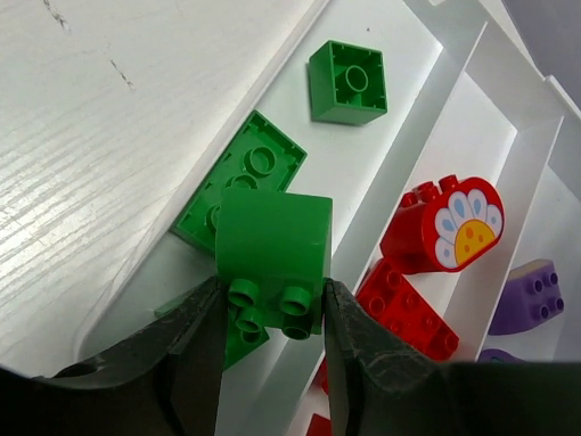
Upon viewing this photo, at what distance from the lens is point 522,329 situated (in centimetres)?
25.7

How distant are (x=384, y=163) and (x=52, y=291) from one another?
0.169 metres

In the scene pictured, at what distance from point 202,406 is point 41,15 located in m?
0.162

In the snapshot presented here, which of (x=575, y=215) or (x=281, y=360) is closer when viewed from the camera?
(x=281, y=360)

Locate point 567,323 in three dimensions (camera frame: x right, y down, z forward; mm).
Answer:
(190, 73, 300)

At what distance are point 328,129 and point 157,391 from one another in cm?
18.1

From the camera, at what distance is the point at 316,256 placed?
123 mm

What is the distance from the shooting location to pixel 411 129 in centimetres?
24.5

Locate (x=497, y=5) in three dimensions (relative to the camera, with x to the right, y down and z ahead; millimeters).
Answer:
(147, -151, 322)

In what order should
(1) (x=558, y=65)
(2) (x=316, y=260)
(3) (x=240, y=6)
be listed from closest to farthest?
(2) (x=316, y=260)
(3) (x=240, y=6)
(1) (x=558, y=65)

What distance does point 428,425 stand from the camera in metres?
0.043

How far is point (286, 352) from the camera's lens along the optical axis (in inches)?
7.79

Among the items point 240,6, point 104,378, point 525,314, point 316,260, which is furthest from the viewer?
point 525,314

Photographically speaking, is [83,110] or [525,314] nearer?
[83,110]

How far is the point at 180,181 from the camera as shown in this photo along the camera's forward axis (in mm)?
193

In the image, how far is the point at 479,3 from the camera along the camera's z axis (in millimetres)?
250

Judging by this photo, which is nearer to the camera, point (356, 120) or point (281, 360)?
point (281, 360)

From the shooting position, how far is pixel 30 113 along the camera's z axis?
17.0cm

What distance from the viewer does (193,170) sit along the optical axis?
7.60 inches

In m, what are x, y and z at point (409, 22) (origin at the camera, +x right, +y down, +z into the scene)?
(0.071, -0.116, 0.270)

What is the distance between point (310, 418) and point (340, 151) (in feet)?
0.431

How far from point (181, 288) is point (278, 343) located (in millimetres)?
51

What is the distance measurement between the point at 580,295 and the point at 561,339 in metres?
0.036
